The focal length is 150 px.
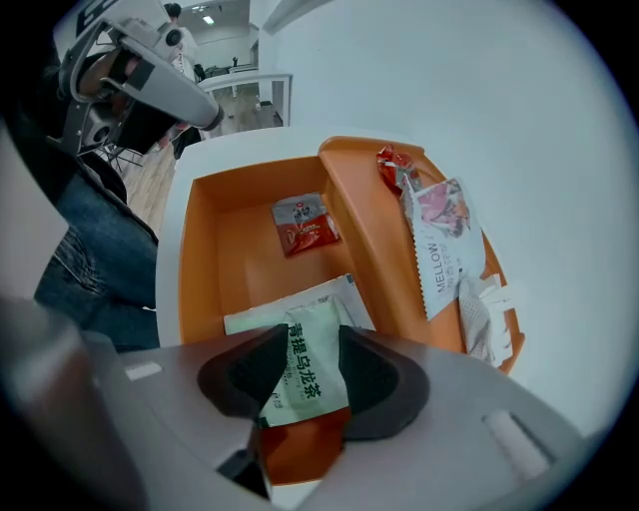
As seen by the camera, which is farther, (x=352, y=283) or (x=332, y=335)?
(x=352, y=283)

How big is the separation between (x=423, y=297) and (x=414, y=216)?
4.7 centimetres

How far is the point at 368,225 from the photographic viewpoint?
0.313 feet

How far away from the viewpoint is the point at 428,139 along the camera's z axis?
0.313 meters

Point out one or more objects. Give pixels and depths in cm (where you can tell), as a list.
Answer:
- orange tray (199,250): 10.5 cm
- pink-and-white packet (441,240): 7.9 cm
- white packet (482,311)
- small red packet (392,165): 9.1 cm
- pale green packet (303,371): 9.8 cm

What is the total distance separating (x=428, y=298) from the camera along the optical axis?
2.79 inches

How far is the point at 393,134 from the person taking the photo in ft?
1.133

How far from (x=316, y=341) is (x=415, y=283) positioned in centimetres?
8.2

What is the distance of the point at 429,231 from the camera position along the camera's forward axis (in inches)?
3.20

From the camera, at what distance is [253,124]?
1.676 metres

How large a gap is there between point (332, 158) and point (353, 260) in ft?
0.321

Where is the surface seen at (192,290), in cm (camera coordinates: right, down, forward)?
(-8.4, 2.7, 8.4)

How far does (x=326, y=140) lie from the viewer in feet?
0.393

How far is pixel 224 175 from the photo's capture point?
117 mm

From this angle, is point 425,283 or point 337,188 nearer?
point 425,283

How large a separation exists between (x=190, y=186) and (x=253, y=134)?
16.8 cm

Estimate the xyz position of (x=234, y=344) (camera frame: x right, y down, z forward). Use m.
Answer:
(-0.043, 0.049, 0.066)
